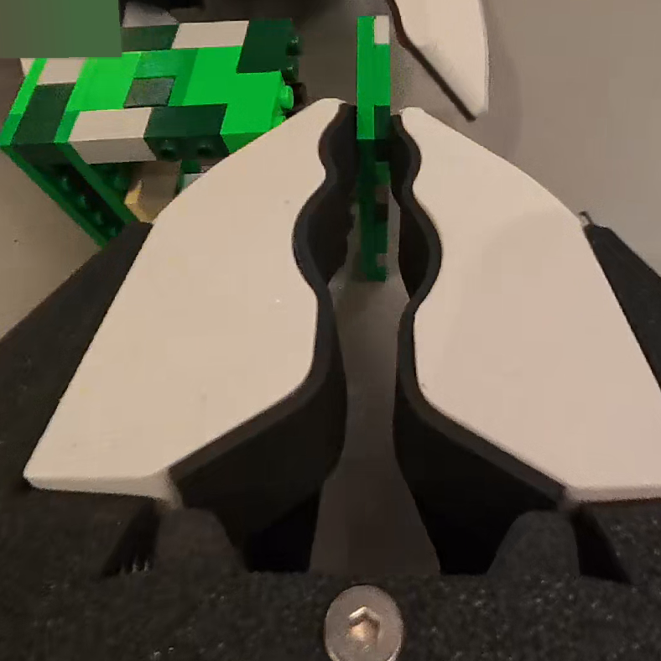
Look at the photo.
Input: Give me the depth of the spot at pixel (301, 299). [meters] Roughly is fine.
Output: 0.08 meters
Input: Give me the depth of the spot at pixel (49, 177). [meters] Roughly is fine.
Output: 0.15 meters
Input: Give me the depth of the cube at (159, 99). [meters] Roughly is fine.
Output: 0.13 meters
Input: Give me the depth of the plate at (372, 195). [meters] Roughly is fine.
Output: 0.14 meters
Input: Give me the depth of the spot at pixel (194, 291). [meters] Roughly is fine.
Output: 0.09 meters
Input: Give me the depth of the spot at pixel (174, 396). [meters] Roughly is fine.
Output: 0.08 meters
